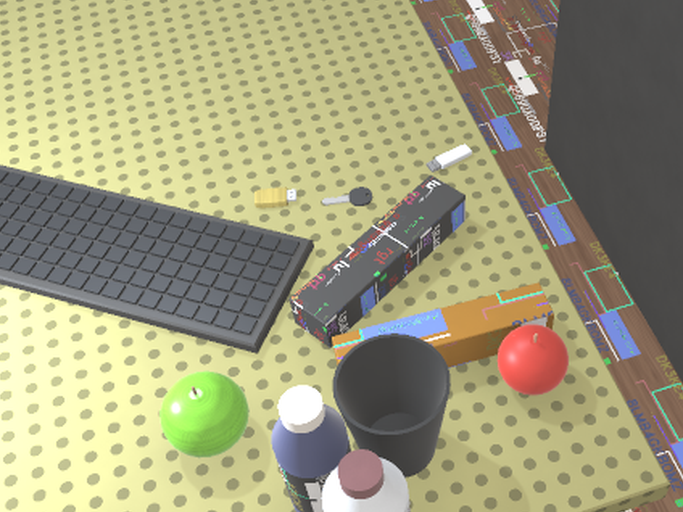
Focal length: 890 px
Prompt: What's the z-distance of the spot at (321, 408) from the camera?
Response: Around 605 millimetres.

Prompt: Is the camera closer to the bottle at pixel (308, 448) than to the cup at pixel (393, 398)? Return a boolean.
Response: True

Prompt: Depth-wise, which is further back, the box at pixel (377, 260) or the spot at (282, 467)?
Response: I think the box at pixel (377, 260).

